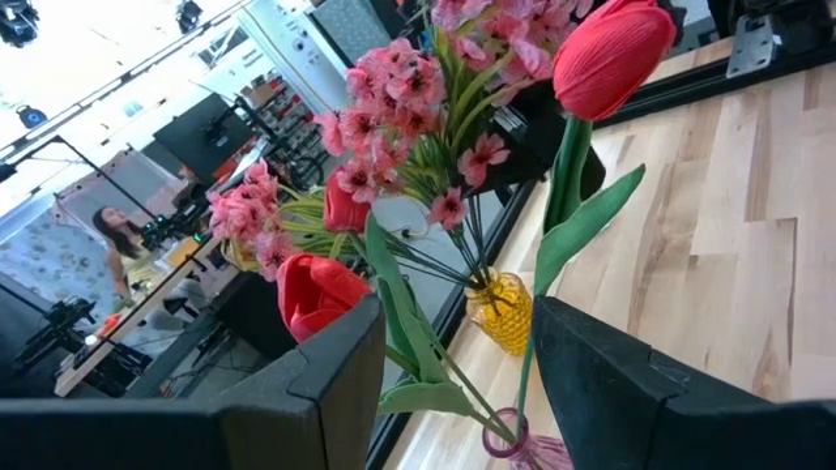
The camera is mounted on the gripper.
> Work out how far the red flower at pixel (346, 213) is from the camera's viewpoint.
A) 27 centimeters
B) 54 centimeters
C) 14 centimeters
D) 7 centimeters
A)
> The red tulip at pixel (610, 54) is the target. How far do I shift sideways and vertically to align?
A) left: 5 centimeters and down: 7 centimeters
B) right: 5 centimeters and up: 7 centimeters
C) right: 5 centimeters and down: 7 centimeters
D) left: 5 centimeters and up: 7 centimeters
B)
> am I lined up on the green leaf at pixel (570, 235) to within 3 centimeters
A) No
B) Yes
A)
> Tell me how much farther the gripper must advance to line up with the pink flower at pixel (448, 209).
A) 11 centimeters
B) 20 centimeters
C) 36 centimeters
B)
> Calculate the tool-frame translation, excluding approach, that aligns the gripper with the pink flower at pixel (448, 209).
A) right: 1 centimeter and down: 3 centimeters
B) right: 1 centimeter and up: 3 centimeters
A)
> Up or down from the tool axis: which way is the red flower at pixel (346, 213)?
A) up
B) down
B)
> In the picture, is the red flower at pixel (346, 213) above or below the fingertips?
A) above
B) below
A)
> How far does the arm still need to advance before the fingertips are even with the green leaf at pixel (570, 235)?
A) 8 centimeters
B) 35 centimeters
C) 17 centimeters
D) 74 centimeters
A)
